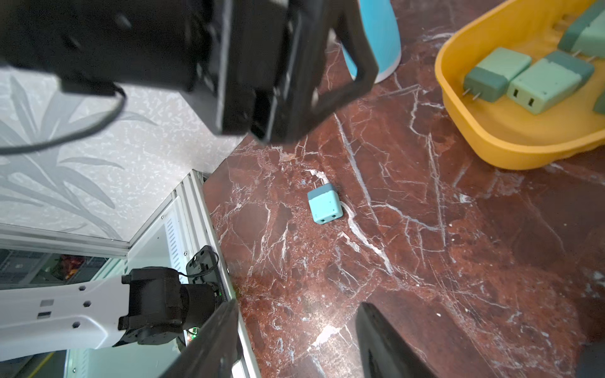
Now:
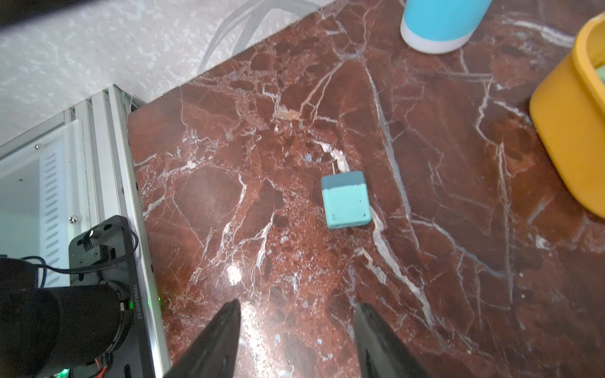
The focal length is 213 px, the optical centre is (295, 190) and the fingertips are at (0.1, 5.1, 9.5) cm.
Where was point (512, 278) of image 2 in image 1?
[444, 229]
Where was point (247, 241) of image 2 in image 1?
[275, 244]
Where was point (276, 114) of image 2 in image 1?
[281, 159]
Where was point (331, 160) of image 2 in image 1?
[317, 179]
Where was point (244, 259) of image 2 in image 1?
[275, 255]
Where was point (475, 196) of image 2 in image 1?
[413, 177]
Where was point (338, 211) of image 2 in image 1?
[317, 212]
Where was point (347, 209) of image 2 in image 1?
[323, 209]
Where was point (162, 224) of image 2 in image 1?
[229, 245]
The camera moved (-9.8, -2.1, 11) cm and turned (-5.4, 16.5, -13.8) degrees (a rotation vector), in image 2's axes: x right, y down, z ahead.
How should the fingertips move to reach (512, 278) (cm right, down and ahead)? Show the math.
In image 1: (444, 229)
Lens distortion: small
Without the rotation = (444, 229) rotated by (5.4, -16.5, 13.8) degrees = (356, 227)
Shift in x = 356 - 512 = -156 px
Pixels from centre = 356 - 295 = 61 px
Depth = (focal length * move right - pixels from centre * move ahead) / shift = (213 * (-9.8) - 61 * 11) / (-156) = (-2087.4 - 671) / (-156) = -2758.4 / (-156) = 17.7 cm
Right of the camera: about 18.1 cm
Down from the camera: about 6.9 cm
From the fingertips = (right, down, depth) - fingertips = (18.1, 6.9, 17.7) - (0.1, 5.1, 9.5) = (18.0, 1.8, 8.2) cm
Between the fingers? no
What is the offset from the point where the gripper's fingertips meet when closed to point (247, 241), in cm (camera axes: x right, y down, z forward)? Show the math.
In image 1: (275, 244)
Lens distortion: small
Without the rotation = (275, 244) rotated by (5.4, -16.5, 13.8) degrees = (200, 212)
Shift in x = 200 - 247 = -47 px
Pixels from centre = 200 - 295 = -95 px
Depth = (focal length * move right - pixels from centre * move ahead) / shift = (213 * (-9.8) - (-95) * 11) / (-47) = (-2087.4 - (-1045)) / (-47) = -1042.4 / (-47) = 22.2 cm
Right of the camera: about -5.0 cm
Down from the camera: about 5.0 cm
From the fingertips = (right, down, depth) - fingertips = (-5.0, 5.0, 22.2) - (0.1, 5.1, 9.5) = (-5.1, -0.1, 12.7) cm
Between the fingers? no
